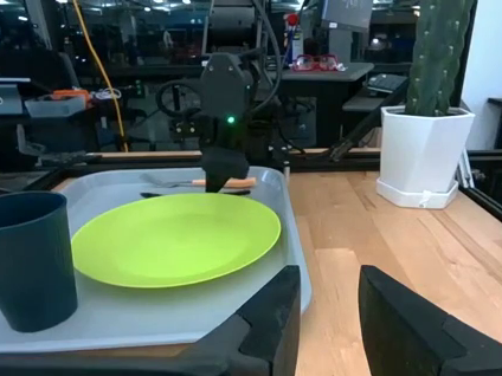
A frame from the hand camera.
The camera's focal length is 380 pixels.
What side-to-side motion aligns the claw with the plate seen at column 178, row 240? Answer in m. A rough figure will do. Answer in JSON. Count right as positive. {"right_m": -0.16}
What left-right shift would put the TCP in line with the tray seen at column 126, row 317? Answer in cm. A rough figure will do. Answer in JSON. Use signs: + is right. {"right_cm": -16}
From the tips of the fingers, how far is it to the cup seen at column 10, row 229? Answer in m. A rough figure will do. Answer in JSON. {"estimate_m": 0.28}
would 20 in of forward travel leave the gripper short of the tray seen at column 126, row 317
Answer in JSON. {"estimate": false}
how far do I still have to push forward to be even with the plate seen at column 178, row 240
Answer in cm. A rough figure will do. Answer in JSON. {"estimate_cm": 34}
